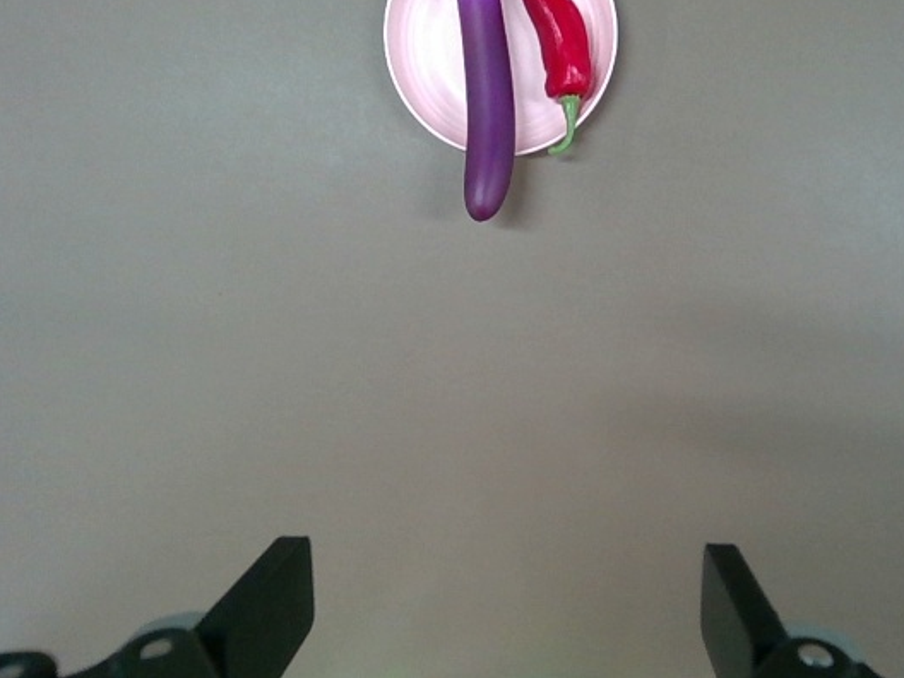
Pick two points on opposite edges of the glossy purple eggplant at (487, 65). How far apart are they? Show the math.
Physical size ≈ 3.6 cm
Edge pixels: (465, 67), (509, 65)
Apparent size = √((509 - 465)² + (67 - 65)²) = 44 px
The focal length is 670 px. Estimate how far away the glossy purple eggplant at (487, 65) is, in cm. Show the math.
Distance from the camera = focal length · physical size / apparent size = 670 · 3.6 / 44 = 54.8 cm
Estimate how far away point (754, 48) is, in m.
0.580
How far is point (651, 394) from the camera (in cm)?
64.0
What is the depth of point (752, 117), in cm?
59.0
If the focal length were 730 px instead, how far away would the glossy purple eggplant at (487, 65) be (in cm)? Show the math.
Distance from the camera = focal length · physical size / apparent size = 730 · 3.6 / 44 = 59.7 cm
